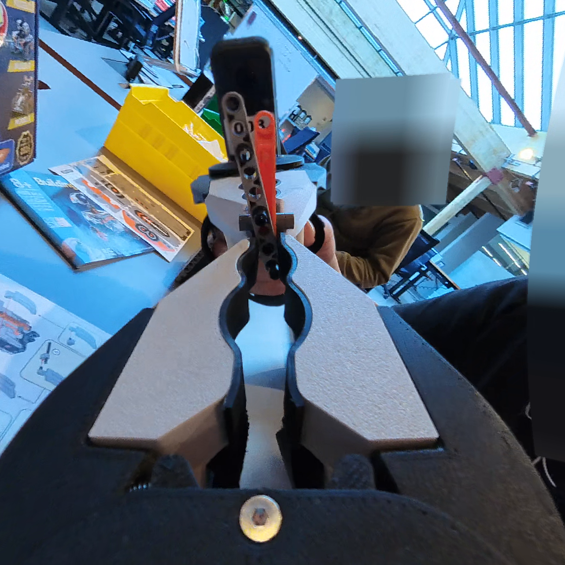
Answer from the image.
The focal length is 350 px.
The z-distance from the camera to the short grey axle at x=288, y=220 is 15.9 cm.
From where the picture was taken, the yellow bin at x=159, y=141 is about 52.2 cm away.
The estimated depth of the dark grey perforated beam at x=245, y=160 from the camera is 12.6 cm.
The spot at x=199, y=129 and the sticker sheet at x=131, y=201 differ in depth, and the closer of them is the sticker sheet at x=131, y=201.
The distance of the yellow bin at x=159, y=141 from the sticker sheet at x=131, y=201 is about 12.1 cm.
